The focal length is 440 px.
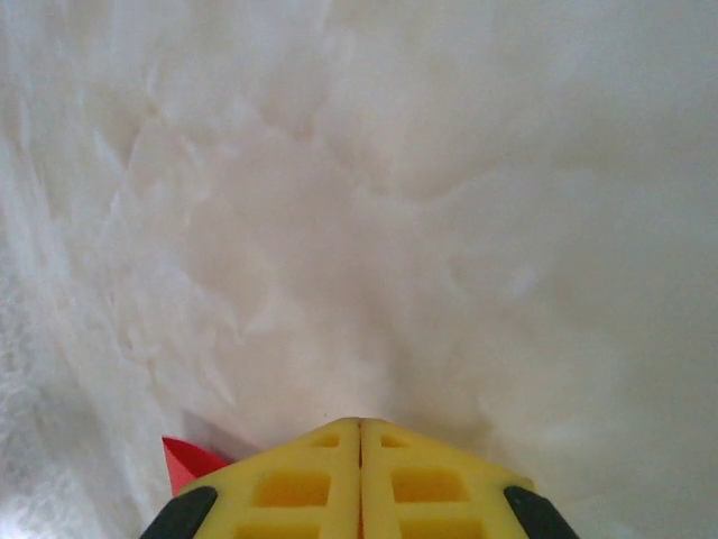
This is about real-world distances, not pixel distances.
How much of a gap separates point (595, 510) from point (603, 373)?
2.4 centimetres

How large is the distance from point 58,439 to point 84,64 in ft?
0.801

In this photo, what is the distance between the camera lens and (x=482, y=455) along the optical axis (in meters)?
0.085

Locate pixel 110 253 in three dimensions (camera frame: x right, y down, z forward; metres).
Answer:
(-0.100, -0.008, 0.177)

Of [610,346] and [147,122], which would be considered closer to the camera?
[610,346]

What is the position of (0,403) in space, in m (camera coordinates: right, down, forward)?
(-0.317, 0.114, 0.385)

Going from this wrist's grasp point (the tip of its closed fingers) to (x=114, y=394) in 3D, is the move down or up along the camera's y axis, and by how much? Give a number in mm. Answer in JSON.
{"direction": "down", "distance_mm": 21}

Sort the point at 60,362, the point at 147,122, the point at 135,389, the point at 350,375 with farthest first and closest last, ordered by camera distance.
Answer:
1. the point at 60,362
2. the point at 135,389
3. the point at 147,122
4. the point at 350,375

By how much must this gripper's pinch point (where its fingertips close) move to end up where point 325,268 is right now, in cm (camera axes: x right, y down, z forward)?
(-0.8, -3.7, 0.8)

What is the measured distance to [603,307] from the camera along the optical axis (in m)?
0.066

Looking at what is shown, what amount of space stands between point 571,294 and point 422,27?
5.2 cm

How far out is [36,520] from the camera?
38.5 cm

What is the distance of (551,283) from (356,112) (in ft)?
0.162

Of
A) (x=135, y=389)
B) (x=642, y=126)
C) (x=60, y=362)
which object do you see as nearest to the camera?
(x=642, y=126)

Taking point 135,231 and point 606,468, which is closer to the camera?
point 606,468

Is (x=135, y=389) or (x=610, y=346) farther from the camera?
(x=135, y=389)

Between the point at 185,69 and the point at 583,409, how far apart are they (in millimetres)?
126

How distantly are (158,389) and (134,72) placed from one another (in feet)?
0.375

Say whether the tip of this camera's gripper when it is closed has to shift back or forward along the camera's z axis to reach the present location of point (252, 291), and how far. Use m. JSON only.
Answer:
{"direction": "forward", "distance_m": 0.028}

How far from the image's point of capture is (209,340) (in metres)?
0.141

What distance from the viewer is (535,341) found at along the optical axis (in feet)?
0.243

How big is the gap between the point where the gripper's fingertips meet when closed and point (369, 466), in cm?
2.4

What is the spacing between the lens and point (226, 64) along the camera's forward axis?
4.35 inches

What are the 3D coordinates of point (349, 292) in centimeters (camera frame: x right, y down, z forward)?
(-0.2, 0.4, 9.9)

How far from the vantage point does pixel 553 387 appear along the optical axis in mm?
74

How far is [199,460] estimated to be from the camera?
0.145 m

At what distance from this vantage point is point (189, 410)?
160mm
